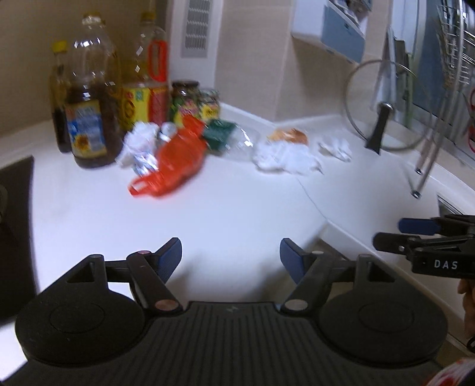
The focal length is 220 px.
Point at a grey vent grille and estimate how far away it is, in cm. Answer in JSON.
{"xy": [193, 42], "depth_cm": 46.9}
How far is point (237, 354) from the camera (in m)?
0.04
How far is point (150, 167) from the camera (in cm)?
31.3
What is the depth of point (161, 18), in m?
0.38
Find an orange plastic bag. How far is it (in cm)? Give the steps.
Position in the image: (180, 158)
Opposite edges: (158, 151), (190, 176)
Apparent size = sqrt((190 - 158)^2 + (176 - 151)^2) = 41 px
Physical size ≈ 6.5 cm
Depth = focal length * physical size / apparent size = 220 * 6.5 / 41 = 34.9 cm
